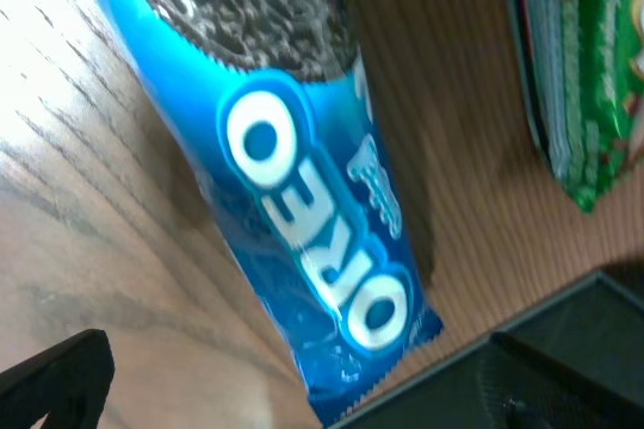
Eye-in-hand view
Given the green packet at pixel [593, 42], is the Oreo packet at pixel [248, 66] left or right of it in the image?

Left

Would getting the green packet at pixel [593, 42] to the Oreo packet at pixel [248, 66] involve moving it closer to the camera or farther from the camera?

Closer

